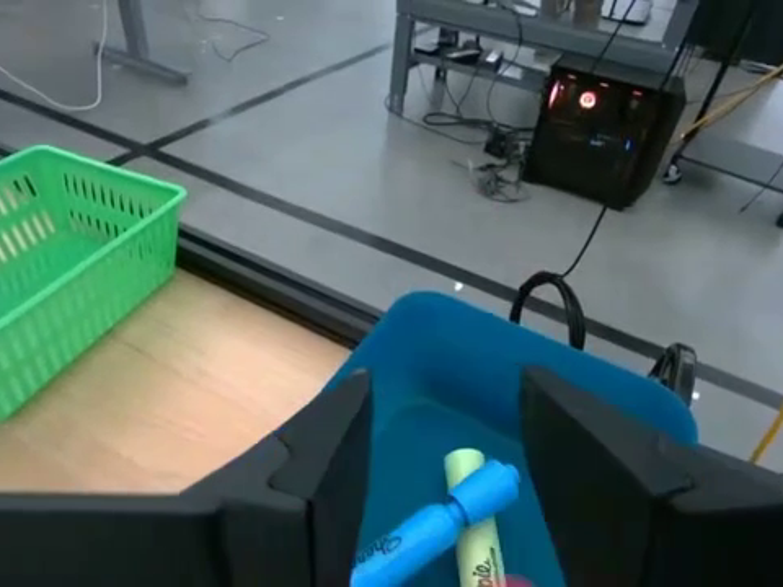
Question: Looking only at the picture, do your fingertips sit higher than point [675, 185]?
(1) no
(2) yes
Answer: 1

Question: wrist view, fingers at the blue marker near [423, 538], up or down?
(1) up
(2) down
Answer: 2

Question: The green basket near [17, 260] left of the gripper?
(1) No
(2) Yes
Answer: 2

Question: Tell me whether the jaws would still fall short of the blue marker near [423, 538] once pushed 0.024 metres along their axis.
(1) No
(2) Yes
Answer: 2

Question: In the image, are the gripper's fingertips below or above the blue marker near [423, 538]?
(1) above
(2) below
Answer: 1

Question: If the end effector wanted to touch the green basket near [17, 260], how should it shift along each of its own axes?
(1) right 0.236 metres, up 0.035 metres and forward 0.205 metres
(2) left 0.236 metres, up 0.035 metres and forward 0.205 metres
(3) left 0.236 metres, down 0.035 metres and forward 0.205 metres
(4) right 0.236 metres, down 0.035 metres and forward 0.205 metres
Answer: 3

